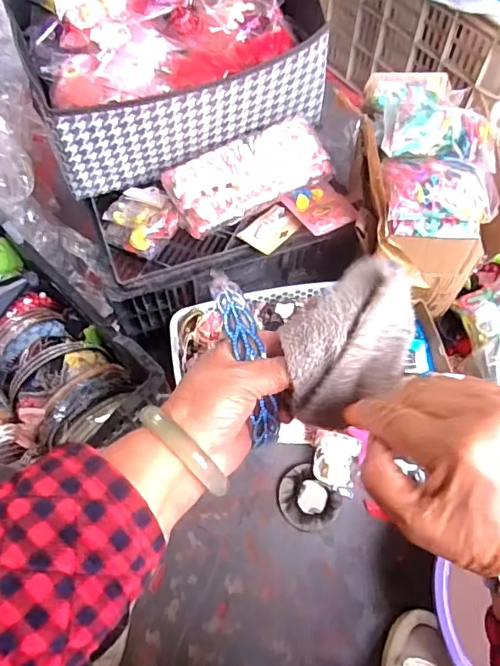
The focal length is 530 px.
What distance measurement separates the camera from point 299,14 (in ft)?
2.501

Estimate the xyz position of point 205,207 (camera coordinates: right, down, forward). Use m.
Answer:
(-0.061, -0.171, 0.718)

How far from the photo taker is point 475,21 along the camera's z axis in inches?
34.43

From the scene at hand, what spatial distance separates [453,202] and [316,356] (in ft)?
1.435

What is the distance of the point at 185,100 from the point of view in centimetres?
66.9

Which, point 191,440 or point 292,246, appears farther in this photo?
point 292,246

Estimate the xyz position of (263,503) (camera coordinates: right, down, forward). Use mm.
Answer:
(21, 253, 781)

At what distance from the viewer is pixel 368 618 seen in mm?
716

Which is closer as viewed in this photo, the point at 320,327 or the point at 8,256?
the point at 320,327

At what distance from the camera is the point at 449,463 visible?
245mm

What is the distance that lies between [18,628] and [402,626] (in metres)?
0.587

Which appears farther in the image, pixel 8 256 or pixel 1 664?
pixel 8 256

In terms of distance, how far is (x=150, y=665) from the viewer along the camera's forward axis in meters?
0.691

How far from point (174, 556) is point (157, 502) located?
1.618 ft

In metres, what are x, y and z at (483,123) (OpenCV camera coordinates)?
(0.305, -0.274, 0.689)

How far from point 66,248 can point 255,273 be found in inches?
14.97

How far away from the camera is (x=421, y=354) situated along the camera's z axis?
2.583 feet

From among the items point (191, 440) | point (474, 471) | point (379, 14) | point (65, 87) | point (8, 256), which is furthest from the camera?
point (379, 14)

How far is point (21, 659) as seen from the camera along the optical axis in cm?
25.5

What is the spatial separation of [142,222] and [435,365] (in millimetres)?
469

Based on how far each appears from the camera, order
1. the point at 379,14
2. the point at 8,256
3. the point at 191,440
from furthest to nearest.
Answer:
the point at 379,14 > the point at 8,256 > the point at 191,440

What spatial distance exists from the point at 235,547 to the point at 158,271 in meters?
0.411

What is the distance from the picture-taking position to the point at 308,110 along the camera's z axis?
2.663ft
